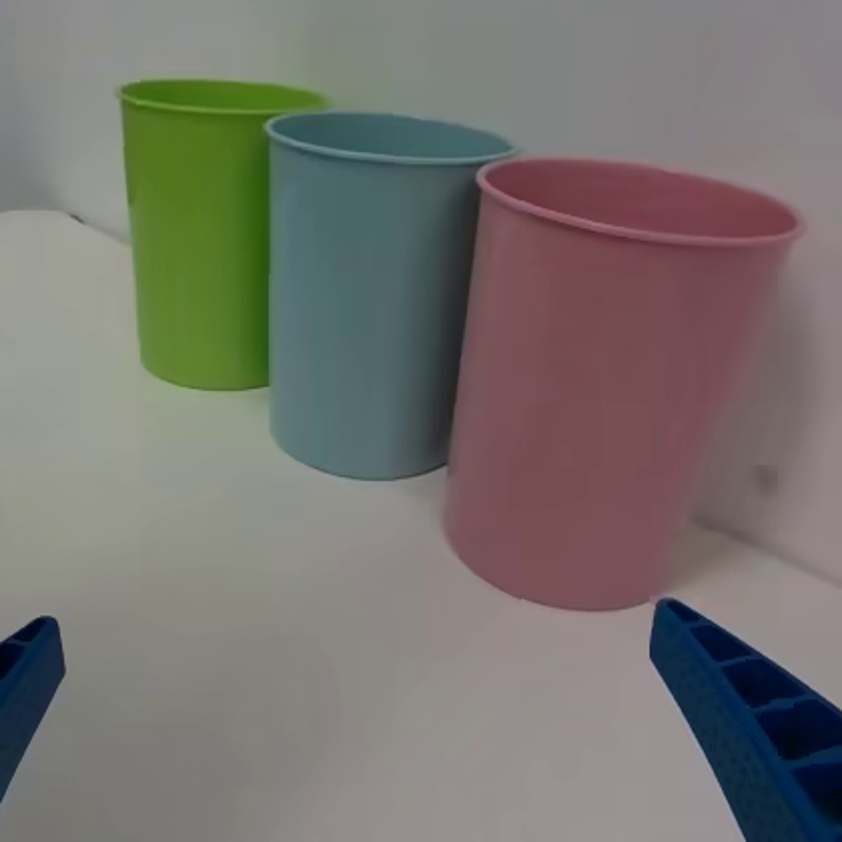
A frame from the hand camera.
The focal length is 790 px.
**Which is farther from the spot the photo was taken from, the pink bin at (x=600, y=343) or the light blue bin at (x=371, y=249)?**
The light blue bin.

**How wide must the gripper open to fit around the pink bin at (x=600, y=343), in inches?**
Around 5.4 in.

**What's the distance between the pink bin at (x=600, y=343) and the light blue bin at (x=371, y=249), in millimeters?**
Around 156 mm.

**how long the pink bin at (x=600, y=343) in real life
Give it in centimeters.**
Around 26.3 cm.

